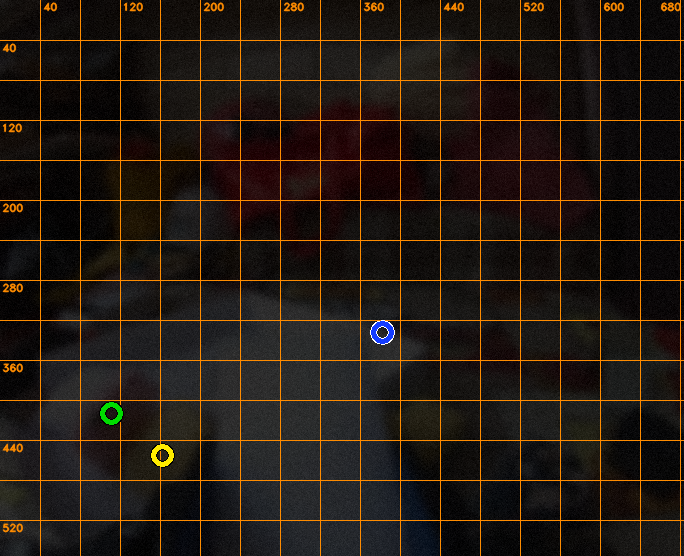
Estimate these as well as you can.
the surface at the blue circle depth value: 35.7 centimeters
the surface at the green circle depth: 20.7 centimeters
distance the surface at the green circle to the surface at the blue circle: 23.2 centimeters
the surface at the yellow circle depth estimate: 19.4 centimeters
